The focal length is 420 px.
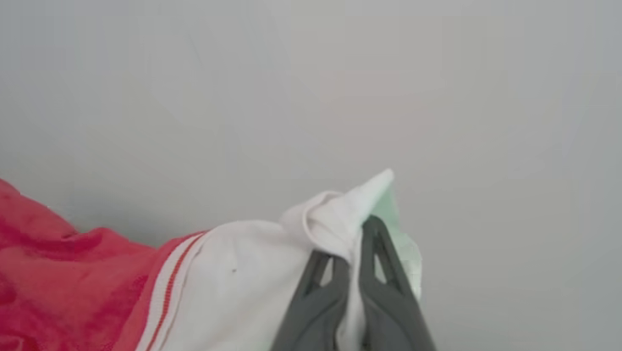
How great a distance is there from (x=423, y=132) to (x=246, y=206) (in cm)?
29.0

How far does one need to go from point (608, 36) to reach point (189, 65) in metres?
0.46

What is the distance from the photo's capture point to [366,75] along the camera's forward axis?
0.46 meters

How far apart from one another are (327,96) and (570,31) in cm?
25.5

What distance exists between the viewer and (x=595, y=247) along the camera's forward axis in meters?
0.46

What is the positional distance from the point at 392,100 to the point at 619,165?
0.24 m

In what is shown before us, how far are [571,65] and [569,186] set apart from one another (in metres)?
0.13

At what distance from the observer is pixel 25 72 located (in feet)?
2.11

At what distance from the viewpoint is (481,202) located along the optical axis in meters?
0.48

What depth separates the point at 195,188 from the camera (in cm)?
64.6

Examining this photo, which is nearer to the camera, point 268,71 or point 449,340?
point 268,71

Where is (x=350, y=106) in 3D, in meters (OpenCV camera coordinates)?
(0.046, -0.080, 0.482)

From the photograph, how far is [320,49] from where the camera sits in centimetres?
46.1

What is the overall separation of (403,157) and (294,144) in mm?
141

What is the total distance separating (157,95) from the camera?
57.7 cm

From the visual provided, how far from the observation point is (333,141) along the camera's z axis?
0.52 metres

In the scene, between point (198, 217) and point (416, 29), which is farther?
point (198, 217)

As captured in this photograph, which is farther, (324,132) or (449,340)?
(449,340)

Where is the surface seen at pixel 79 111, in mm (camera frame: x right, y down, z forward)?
(-347, -96, 648)

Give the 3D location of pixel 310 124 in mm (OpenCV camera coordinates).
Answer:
(-1, -63, 514)

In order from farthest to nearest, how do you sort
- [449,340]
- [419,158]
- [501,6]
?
[449,340]
[419,158]
[501,6]

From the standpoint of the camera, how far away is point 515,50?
0.39m

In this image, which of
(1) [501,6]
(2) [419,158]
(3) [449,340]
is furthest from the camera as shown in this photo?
(3) [449,340]
